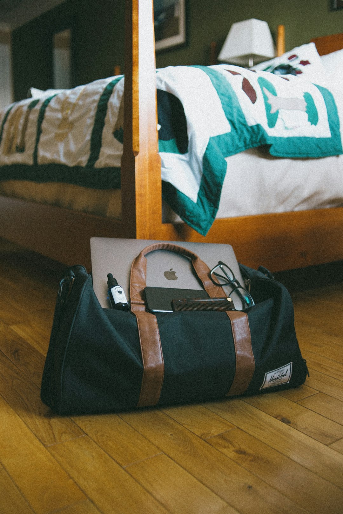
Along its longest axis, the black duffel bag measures 0.5 m.
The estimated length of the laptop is 0.3 m.
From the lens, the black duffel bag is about 1.4 m away.
